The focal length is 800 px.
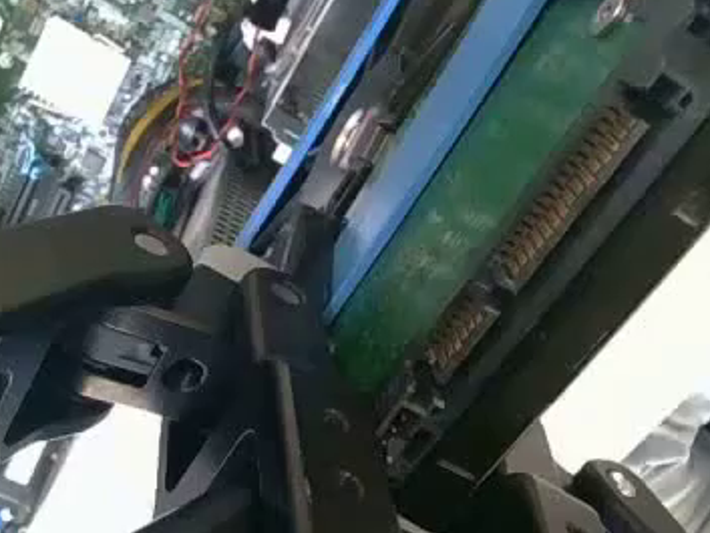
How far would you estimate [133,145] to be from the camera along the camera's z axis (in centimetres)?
37.2

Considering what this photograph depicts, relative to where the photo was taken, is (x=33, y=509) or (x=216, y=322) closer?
(x=216, y=322)

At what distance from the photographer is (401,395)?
111 millimetres

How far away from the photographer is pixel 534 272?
102 mm

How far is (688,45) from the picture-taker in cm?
8.9

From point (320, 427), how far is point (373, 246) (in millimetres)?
49

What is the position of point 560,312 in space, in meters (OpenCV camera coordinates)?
(0.026, 0.006, 0.101)

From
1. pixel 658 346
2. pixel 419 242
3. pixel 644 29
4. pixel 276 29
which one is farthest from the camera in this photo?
pixel 658 346

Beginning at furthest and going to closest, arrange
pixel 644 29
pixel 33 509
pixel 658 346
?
1. pixel 658 346
2. pixel 33 509
3. pixel 644 29

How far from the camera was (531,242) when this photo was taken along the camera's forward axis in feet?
0.333

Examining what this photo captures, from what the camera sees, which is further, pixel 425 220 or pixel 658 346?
pixel 658 346

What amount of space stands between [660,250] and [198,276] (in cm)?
6.4

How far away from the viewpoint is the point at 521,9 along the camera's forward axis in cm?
11.6

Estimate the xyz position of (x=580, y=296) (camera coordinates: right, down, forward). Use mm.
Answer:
(28, 4, 100)

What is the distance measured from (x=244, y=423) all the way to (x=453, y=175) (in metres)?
0.050

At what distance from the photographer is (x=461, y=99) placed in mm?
123

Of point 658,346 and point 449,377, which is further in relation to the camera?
point 658,346

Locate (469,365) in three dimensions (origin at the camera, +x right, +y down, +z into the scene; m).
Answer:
(0.015, 0.013, 0.107)

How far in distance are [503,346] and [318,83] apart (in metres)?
0.206

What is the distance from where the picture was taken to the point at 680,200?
93 mm

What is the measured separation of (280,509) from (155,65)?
37.8cm

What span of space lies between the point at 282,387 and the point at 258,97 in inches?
11.81

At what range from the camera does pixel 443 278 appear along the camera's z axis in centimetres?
11.1
